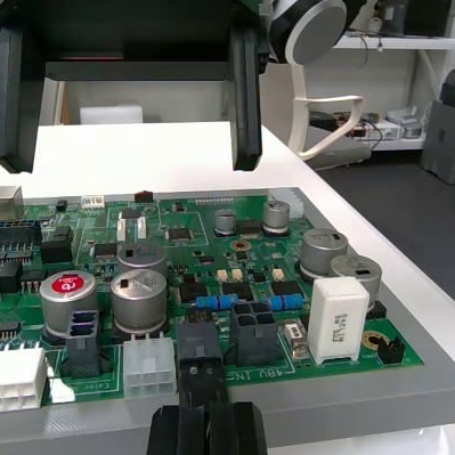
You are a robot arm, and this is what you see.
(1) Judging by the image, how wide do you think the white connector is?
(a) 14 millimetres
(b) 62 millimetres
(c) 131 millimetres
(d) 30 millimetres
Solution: (a) 14 millimetres
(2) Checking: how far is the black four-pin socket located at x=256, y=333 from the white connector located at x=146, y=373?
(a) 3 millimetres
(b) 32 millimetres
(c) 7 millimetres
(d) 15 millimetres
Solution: (b) 32 millimetres
